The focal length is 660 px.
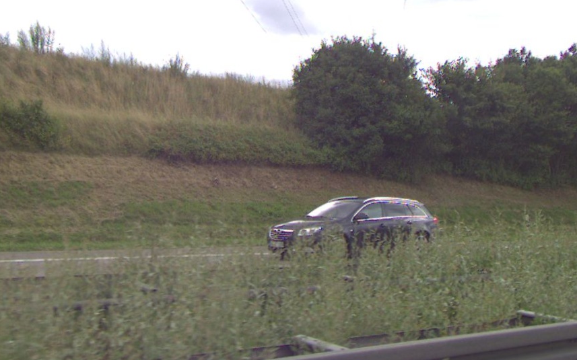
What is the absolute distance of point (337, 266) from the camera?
20.5 feet

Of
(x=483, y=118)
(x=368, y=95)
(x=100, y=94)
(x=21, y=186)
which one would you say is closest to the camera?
(x=21, y=186)

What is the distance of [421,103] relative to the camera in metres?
31.2

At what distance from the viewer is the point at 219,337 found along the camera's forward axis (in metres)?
3.50

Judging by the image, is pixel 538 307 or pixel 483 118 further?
pixel 483 118

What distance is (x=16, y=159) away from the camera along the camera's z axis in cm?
2026

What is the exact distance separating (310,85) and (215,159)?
826 cm

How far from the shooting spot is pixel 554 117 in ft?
120

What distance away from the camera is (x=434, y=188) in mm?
32426

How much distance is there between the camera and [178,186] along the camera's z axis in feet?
76.2

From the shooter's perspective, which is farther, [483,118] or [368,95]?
[483,118]

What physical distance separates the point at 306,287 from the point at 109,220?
15.3 metres

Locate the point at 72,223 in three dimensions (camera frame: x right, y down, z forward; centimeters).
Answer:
(-640, 124, 1891)

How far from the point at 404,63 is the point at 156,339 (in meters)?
30.9

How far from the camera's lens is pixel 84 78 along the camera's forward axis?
97.3 feet

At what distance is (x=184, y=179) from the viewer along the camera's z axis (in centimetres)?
2366

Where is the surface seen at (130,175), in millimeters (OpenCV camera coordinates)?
(-5480, -162, 22338)

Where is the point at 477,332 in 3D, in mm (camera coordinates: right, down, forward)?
(1149, 909, 4317)

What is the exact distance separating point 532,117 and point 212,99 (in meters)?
16.6

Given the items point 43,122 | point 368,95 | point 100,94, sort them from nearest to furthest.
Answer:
point 43,122 < point 100,94 < point 368,95

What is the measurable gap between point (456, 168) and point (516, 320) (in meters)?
31.1

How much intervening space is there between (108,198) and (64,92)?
8.76 metres

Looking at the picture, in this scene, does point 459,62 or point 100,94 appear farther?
point 459,62
